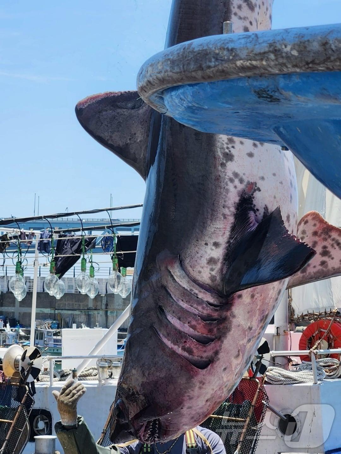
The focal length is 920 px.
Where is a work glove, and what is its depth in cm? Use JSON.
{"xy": [69, 401], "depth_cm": 422.7}
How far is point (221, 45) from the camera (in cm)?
237.9
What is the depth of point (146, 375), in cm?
290.9
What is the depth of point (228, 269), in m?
2.845
